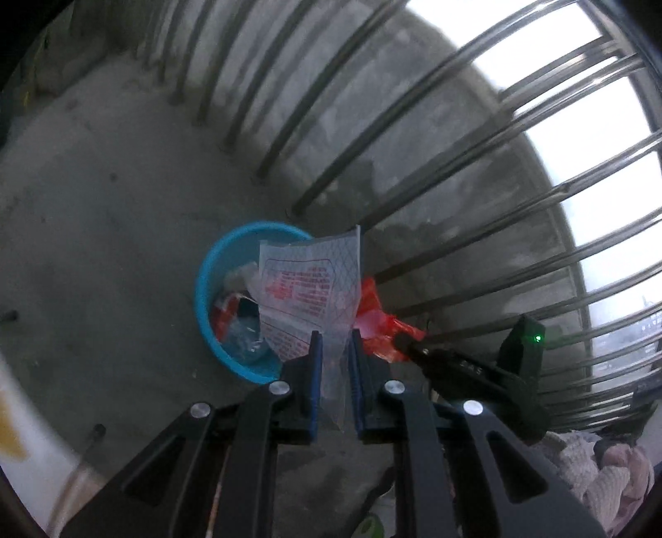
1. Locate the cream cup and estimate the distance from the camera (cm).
I don't see the cream cup anywhere in the frame.
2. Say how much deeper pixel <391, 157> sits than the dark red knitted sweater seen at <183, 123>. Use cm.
I don't see a dark red knitted sweater.
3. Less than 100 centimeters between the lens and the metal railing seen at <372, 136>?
Yes.
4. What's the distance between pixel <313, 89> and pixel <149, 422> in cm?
77.6 centimeters.
